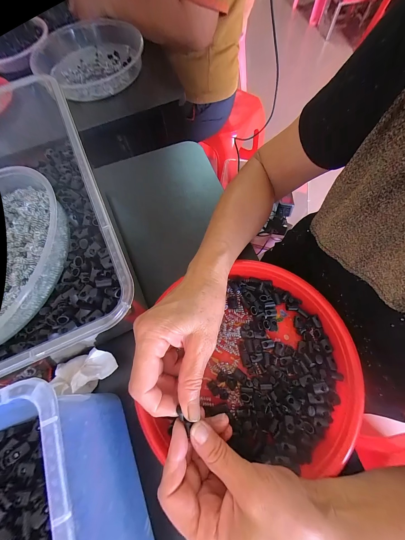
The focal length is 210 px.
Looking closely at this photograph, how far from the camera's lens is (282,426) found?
0.22 meters

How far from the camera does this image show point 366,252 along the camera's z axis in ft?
0.72

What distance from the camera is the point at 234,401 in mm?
237

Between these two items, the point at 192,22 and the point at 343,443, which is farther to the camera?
the point at 192,22

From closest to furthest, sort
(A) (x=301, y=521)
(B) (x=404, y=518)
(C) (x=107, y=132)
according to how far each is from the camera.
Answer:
1. (A) (x=301, y=521)
2. (B) (x=404, y=518)
3. (C) (x=107, y=132)

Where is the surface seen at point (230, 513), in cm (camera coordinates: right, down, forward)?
(2.0, 17.0, 14.7)

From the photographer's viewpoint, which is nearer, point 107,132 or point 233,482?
point 233,482

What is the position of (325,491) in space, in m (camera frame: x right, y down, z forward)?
(0.102, 0.183, 0.175)

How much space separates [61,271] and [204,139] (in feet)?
2.49

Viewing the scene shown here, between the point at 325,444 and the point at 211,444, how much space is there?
0.13 metres

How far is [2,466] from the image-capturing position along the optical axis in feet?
0.60

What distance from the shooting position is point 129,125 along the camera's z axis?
0.45 metres

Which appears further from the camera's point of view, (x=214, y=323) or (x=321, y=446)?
(x=321, y=446)

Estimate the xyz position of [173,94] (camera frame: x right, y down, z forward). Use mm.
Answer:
(-69, -426, 512)

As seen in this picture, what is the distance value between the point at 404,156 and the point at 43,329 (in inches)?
13.80

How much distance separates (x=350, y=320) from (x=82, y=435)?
29.6cm

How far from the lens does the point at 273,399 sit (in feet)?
0.76

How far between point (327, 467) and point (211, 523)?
128mm

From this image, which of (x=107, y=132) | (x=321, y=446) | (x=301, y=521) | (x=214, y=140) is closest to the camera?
(x=301, y=521)

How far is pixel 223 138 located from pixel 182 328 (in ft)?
2.76

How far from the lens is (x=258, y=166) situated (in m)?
0.29

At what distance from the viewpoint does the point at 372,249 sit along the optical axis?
0.701 feet

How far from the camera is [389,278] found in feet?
0.65
